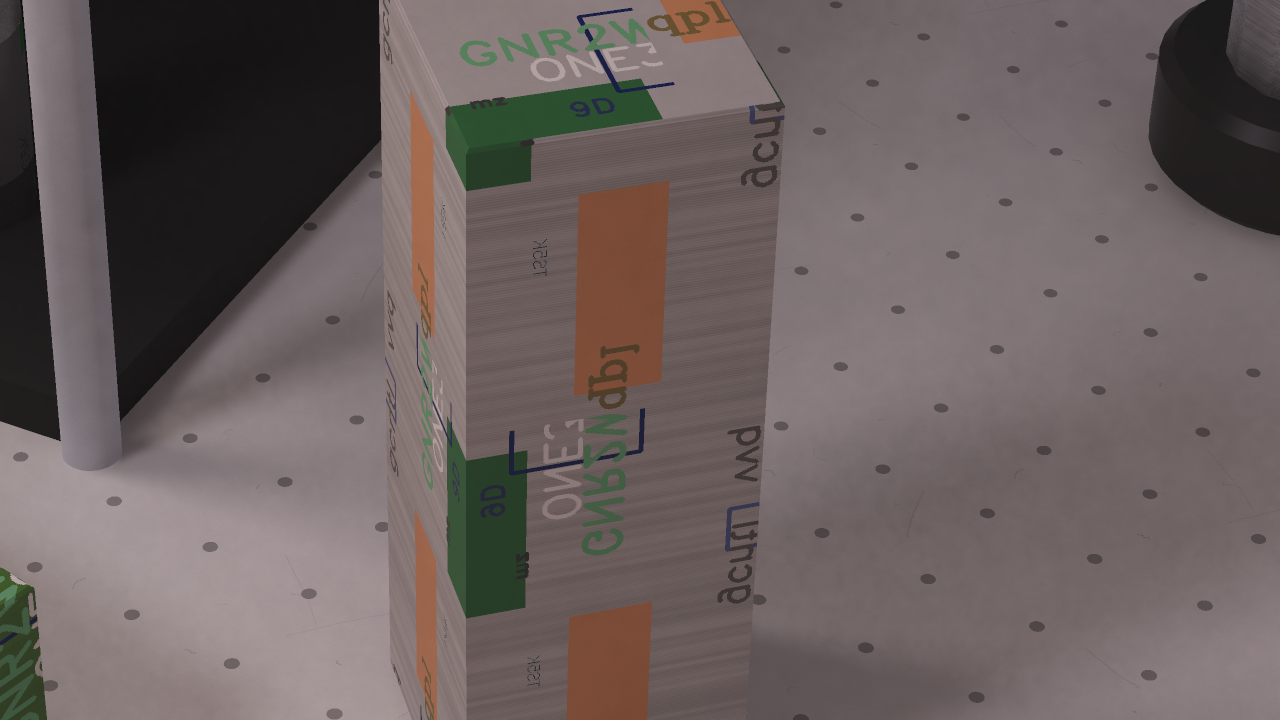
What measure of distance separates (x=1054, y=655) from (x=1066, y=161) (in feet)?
0.715

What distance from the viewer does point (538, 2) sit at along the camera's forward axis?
2.564ft

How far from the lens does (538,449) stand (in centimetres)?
79.1

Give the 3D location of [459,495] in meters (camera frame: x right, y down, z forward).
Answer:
(-0.039, 0.029, 0.800)

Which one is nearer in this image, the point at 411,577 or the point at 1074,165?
the point at 411,577

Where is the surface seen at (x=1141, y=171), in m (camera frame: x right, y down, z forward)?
(0.149, -0.056, 1.095)

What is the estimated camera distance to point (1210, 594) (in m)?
0.947

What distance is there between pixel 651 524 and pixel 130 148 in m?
0.306

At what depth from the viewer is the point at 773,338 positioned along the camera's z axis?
3.366 feet

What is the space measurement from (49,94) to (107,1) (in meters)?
0.230

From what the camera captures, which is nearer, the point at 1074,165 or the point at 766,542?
the point at 766,542

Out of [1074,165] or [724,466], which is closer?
[724,466]

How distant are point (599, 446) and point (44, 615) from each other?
0.198 metres

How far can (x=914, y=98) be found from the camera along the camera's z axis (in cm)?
112.2

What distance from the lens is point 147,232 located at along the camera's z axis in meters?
1.031

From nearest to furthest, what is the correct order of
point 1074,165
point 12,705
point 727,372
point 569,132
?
point 569,132, point 727,372, point 12,705, point 1074,165

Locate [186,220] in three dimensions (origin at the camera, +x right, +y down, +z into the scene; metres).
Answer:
(-0.127, -0.039, 1.036)

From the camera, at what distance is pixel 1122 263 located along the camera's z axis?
1.058 m

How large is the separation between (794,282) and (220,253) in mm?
162

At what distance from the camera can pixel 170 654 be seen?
3.010 feet

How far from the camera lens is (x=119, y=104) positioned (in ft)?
3.546

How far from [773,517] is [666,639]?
13.3 centimetres

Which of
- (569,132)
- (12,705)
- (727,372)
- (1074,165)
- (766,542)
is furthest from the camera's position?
(1074,165)
